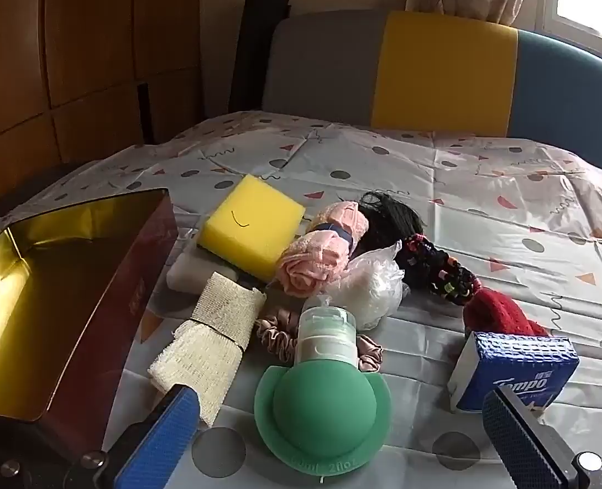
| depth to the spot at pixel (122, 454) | 6.4 centimeters. |
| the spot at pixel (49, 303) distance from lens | 27.0 centimeters. |
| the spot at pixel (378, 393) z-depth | 16.9 centimeters. |
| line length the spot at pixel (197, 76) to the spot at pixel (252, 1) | 47.8 centimeters. |
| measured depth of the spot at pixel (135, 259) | 24.5 centimeters. |
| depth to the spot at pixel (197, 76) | 138.4 centimeters. |
